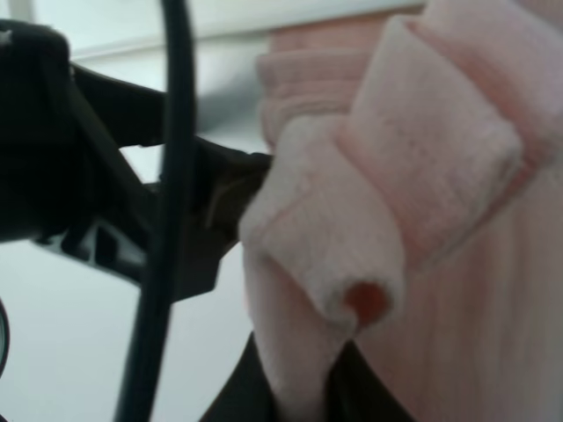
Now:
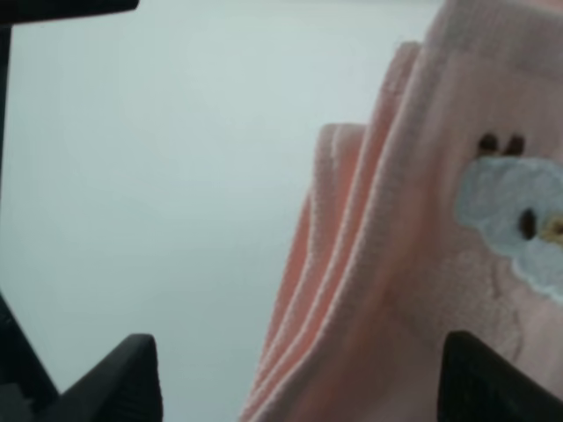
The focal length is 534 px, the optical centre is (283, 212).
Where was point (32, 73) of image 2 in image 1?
out of view
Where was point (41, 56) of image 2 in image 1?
out of view
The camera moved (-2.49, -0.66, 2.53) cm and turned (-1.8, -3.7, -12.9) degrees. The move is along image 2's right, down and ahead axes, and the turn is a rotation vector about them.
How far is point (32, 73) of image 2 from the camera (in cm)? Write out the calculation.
In image 1: out of view, so can't triangulate
Estimated depth ≈ 52.0 cm
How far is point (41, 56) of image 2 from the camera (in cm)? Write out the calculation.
In image 1: out of view, so can't triangulate
Estimated depth ≈ 49.7 cm
